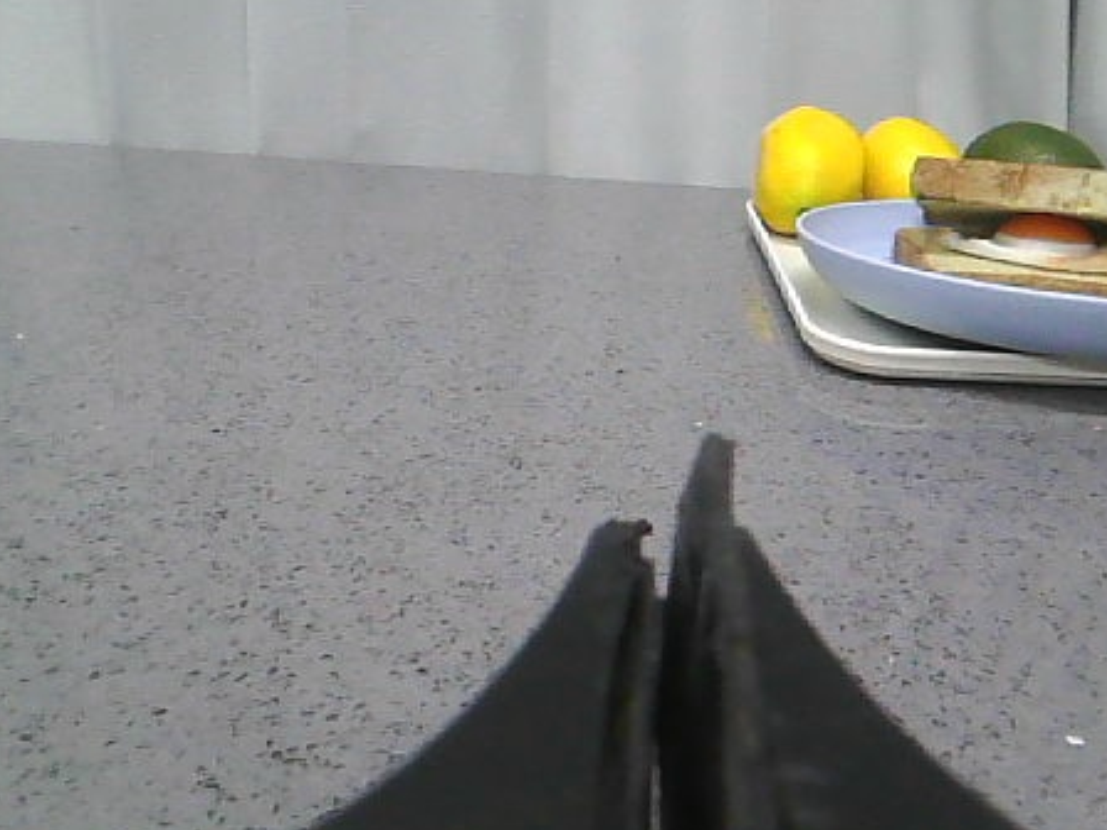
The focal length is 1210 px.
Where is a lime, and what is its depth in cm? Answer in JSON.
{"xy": [1014, 142], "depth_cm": 67.2}
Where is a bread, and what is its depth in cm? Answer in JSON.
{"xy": [969, 193], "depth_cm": 51.8}
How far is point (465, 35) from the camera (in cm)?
75.2
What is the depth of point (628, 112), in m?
0.776
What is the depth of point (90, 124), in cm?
76.0
